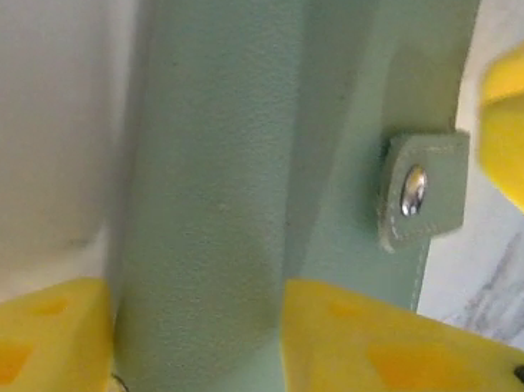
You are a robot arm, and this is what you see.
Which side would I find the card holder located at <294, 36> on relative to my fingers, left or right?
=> right
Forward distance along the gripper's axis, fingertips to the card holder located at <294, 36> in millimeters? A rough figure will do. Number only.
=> 10
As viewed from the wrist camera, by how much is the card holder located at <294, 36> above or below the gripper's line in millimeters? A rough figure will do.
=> 45 up
